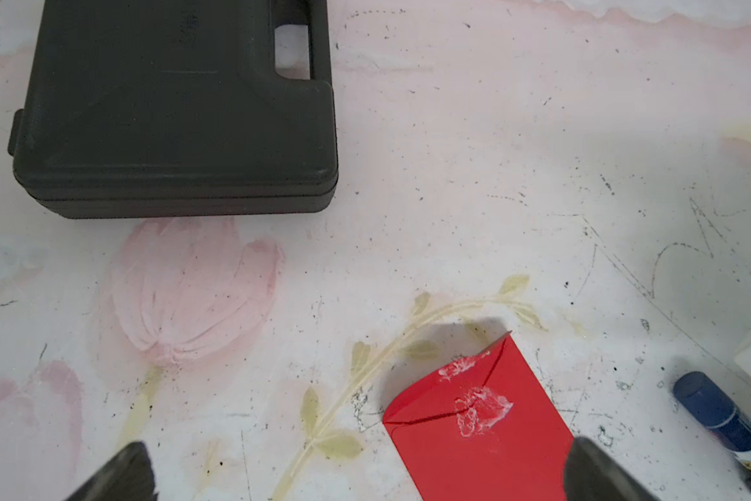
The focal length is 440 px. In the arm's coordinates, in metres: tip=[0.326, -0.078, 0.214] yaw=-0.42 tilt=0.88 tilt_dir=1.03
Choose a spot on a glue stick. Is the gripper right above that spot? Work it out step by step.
Glue stick: at (713, 412)
Spot straight below the gripper: (314, 435)
Error right in the image ≈ 0.271 m
Error up in the image ≈ 0.011 m
Image right, in the arm's axes = (cos(yaw), sin(yaw)) = (cos(-0.42), sin(-0.42)) = (0.913, -0.408)
Image up, in the arm's axes = (-sin(yaw), cos(yaw)) = (0.408, 0.913)
Move = error right × image right + error up × image up = 0.271 × (0.913, -0.408) + 0.011 × (0.408, 0.913) = (0.252, -0.101) m
New position = tip + move = (0.326, -0.078) + (0.252, -0.101) = (0.578, -0.179) m
Length of the move = √(0.252² + (-0.101)²) = 0.271 m
Lined up (within 0.02 m)? 0.271 ≥ 0.02, so no
